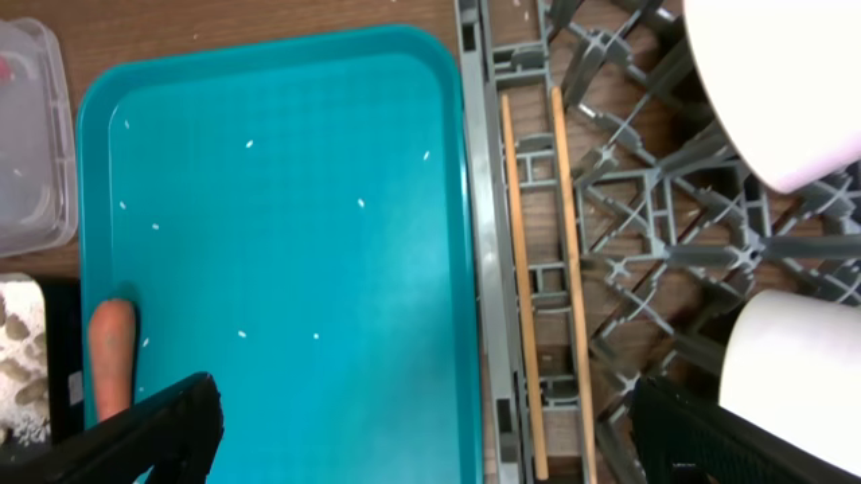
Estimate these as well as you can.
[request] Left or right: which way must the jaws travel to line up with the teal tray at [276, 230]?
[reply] Going by the photo, left.
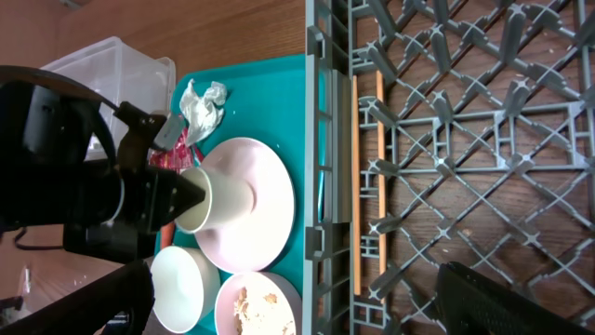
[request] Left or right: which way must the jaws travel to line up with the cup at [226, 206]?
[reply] Going by the photo, left.
